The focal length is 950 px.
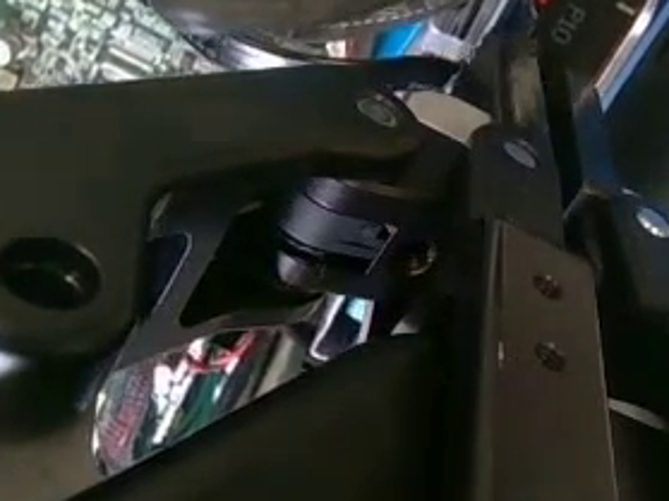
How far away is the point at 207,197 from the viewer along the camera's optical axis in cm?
9.4

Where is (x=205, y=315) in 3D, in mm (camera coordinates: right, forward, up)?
(-14, 108, -7)

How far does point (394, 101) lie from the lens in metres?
0.116

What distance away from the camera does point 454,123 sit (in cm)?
12.2

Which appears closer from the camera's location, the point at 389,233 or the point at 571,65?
the point at 389,233

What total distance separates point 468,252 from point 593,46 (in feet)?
0.243

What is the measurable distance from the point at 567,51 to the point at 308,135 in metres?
0.071

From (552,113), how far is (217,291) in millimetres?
63

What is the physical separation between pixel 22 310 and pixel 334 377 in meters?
0.026

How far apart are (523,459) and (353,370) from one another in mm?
19

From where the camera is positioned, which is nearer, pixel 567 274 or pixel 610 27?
pixel 567 274

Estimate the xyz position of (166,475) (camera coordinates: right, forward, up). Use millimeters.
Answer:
(-11, 71, -16)

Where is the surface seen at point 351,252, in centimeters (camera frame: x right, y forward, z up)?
(0.2, 11.1, 0.0)

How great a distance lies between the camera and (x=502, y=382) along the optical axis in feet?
0.260

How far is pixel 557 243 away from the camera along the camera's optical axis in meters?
0.103

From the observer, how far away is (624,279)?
0.107 meters

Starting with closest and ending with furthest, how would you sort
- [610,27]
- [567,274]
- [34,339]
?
[34,339]
[567,274]
[610,27]

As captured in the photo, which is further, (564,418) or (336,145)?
(336,145)

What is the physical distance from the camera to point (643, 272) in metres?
0.108

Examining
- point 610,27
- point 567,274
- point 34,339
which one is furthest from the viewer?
point 610,27

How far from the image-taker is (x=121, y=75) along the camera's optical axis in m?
0.319

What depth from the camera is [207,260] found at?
0.333 ft

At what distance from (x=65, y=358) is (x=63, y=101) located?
30mm
